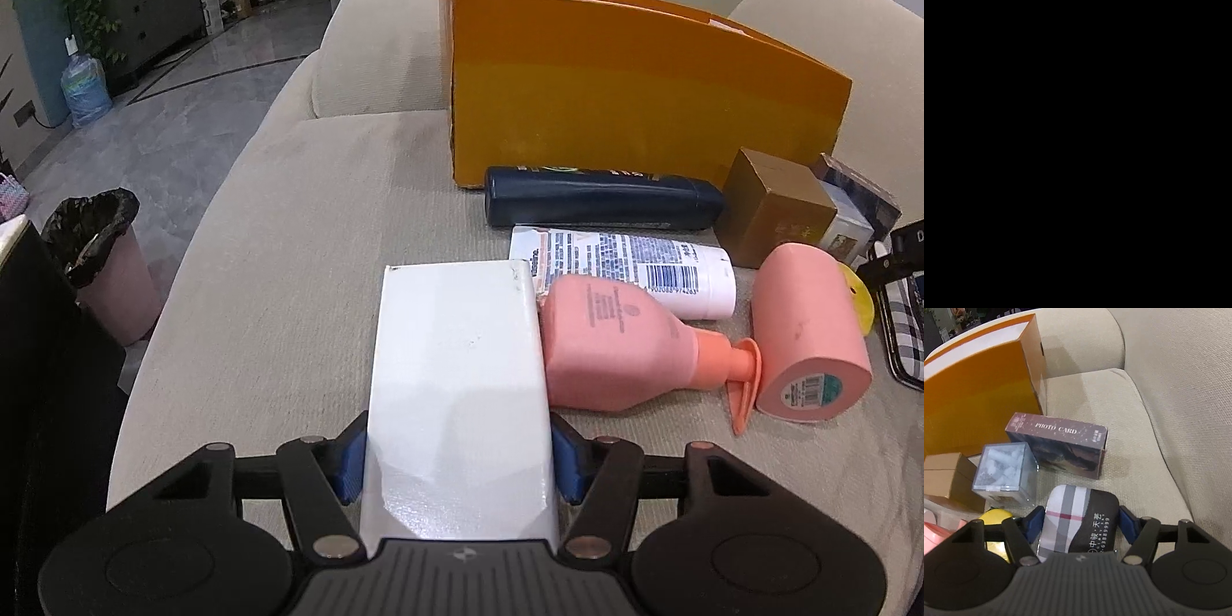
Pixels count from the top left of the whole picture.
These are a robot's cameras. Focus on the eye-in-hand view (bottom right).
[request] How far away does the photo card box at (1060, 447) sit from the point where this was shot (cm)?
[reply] 13.8 centimetres.
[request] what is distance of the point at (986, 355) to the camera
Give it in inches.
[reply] 4.1 inches.
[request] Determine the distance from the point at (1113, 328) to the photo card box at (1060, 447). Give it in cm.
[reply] 35.0 centimetres.
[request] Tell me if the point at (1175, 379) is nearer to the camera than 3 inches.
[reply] Nope.
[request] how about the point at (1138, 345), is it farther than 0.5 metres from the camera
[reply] Nope.
